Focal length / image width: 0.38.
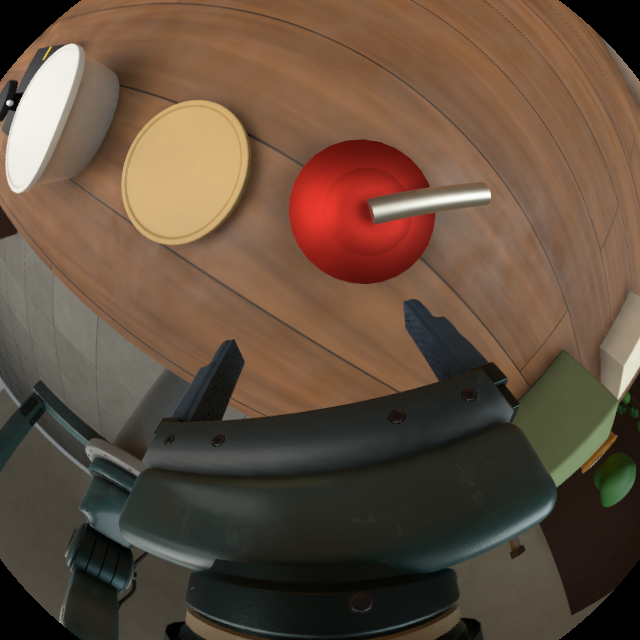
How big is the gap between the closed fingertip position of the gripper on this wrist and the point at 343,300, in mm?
64

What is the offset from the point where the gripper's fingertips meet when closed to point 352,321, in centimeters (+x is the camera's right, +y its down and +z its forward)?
(3.0, -0.8, 6.4)

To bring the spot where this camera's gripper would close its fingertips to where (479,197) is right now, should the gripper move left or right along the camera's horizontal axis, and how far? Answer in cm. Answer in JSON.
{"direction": "right", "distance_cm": 9.8}

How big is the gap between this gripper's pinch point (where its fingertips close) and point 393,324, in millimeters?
95

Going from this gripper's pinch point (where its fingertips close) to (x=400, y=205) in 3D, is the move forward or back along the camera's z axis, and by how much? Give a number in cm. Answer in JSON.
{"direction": "back", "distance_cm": 3.3}

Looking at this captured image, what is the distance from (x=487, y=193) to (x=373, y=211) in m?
0.077

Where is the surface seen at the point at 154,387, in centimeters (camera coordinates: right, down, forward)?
(-30.4, 12.4, 35.8)

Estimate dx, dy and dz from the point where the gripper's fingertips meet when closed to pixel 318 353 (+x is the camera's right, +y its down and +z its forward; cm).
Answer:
(-0.1, 2.3, 7.8)

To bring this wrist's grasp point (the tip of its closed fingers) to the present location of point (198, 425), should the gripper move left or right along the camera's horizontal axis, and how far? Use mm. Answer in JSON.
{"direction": "left", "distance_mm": 39}

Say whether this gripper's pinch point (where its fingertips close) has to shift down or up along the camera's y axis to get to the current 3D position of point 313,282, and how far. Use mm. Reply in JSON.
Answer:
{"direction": "up", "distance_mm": 40}

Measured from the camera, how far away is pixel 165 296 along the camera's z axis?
0.664 feet

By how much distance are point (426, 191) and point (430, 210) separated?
0.012 metres

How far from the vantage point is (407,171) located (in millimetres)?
126

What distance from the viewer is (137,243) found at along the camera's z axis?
17.8 cm

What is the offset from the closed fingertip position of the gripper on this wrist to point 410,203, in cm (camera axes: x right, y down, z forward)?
(5.2, -7.5, -3.4)

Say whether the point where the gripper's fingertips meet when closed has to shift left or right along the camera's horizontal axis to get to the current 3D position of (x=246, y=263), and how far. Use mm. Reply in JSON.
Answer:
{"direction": "left", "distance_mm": 61}

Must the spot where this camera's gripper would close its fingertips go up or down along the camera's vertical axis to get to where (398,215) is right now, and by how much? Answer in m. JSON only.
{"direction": "up", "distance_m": 0.069}

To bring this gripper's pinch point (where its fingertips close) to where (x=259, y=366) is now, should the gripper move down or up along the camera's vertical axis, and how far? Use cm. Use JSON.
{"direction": "down", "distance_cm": 3.8}

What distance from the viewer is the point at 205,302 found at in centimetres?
20.6

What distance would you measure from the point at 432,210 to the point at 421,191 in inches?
0.51
